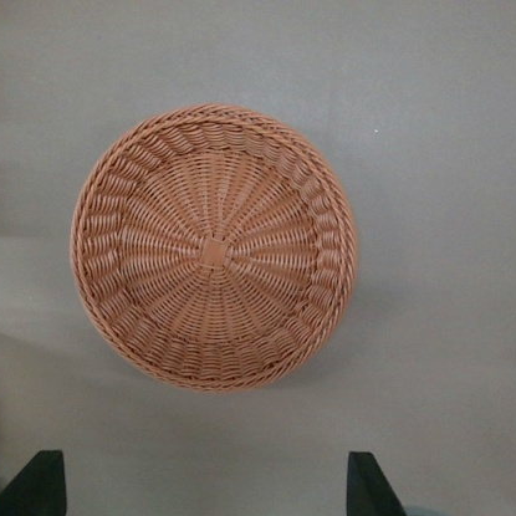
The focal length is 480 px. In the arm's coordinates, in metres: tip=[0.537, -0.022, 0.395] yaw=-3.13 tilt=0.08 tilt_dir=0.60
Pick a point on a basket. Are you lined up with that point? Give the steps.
Basket: pixel (213, 233)
Where the gripper would land: (256, 279)
Gap right in the picture ≈ -0.046 m
Gap up in the picture ≈ 0.052 m
Picture right, in the arm's axes = (cos(yaw), sin(yaw)) = (cos(-3.13), sin(-3.13)) = (-1.000, -0.012)
Picture up, in the arm's axes = (-sin(yaw), cos(yaw)) = (0.012, -1.000)
Move = gap right × picture right + gap up × picture up = -0.046 × (-1.000, -0.012) + 0.052 × (0.012, -1.000) = (0.047, -0.051) m
Target = tip + move = (0.537, -0.022) + (0.047, -0.051) = (0.584, -0.073) m
Distance to move = √(0.047² + (-0.051)²) = 0.069 m
Lined up (within 0.02 m)? 0.069 ≥ 0.02, so no
